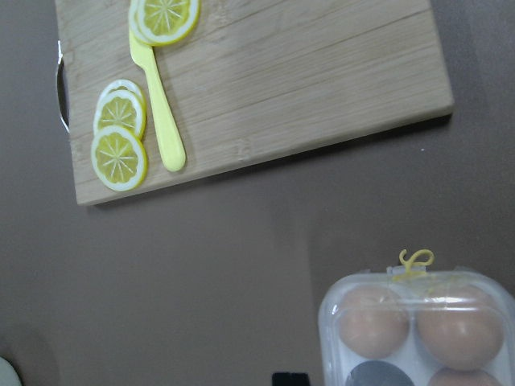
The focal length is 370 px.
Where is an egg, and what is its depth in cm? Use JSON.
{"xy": [374, 323], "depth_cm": 21.6}
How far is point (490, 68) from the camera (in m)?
0.229
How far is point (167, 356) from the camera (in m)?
0.328
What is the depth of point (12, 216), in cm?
42.8
